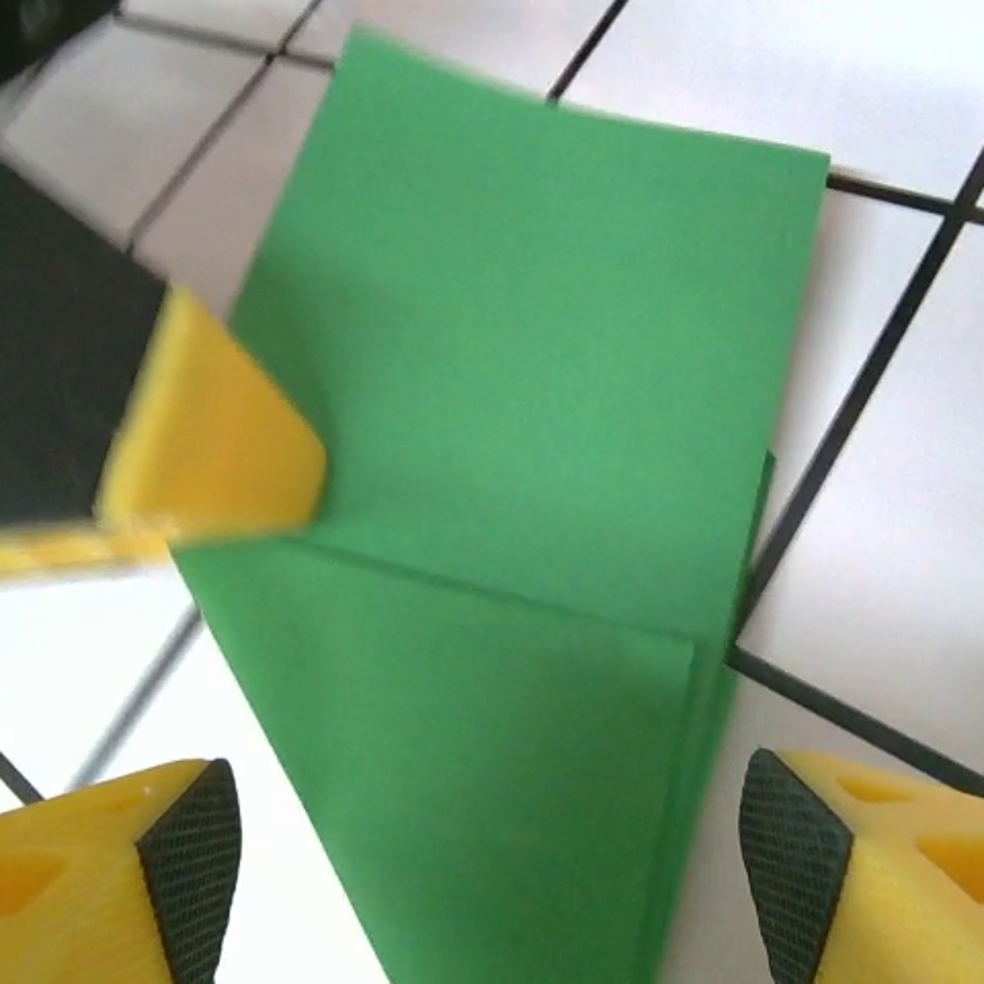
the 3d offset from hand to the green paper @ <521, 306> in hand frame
0.007 m to the right, 0.036 m up and 0.090 m forward
